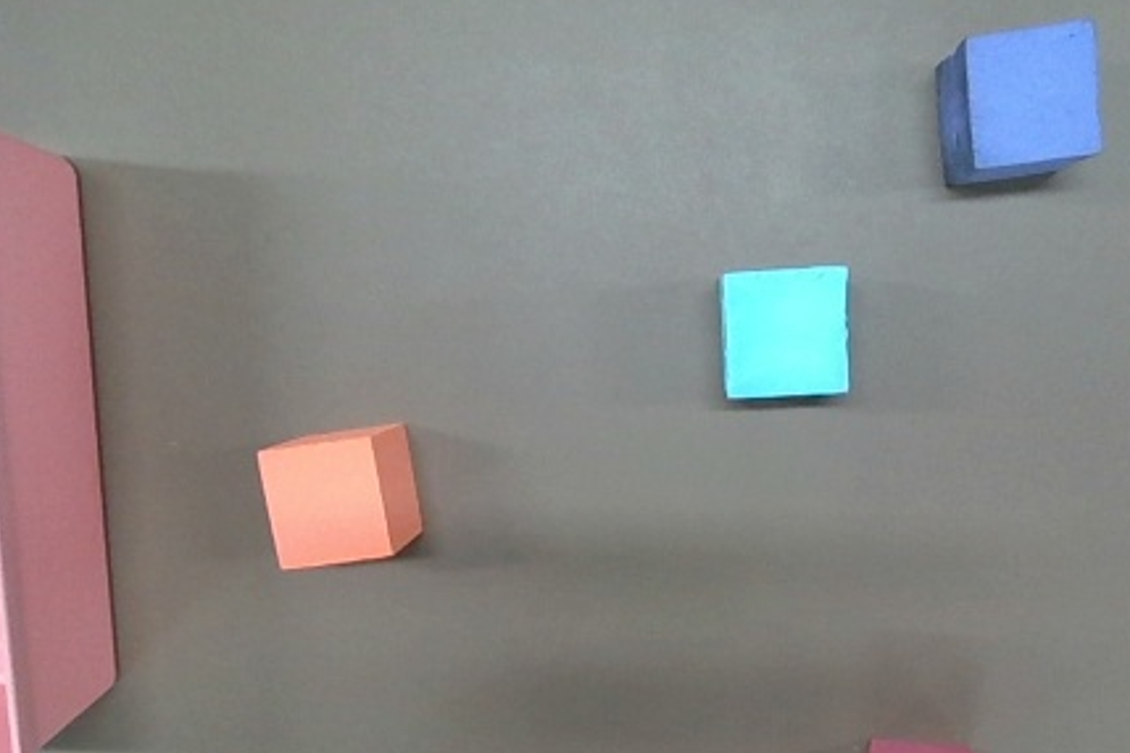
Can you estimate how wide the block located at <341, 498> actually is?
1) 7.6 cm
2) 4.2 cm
1
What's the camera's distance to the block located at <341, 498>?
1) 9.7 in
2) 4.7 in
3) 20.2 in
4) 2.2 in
3
